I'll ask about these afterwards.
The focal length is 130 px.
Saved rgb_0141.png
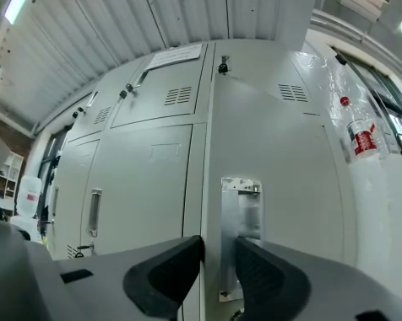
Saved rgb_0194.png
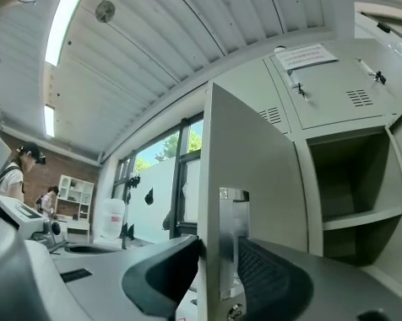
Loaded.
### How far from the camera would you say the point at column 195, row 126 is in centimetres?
189.8 cm

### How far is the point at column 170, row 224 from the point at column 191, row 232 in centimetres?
30.7 cm

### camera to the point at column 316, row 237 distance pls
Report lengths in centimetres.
17.0 cm

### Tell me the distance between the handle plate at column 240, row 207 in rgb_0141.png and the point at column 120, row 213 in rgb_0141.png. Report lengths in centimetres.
24.0 cm

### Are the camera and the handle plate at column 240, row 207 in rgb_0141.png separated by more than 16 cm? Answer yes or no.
No

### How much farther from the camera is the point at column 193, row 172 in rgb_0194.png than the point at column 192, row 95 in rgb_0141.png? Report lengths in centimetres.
125.2 cm

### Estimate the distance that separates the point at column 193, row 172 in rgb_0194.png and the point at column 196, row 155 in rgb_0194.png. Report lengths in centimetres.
20.9 cm

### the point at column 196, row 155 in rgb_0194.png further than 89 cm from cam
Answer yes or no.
Yes

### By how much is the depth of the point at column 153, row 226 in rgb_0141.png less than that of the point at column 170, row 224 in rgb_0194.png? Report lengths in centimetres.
118.5 cm

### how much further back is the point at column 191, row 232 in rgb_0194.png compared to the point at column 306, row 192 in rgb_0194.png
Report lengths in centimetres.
100.6 cm

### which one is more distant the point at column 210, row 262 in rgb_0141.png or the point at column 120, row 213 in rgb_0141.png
The point at column 120, row 213 in rgb_0141.png

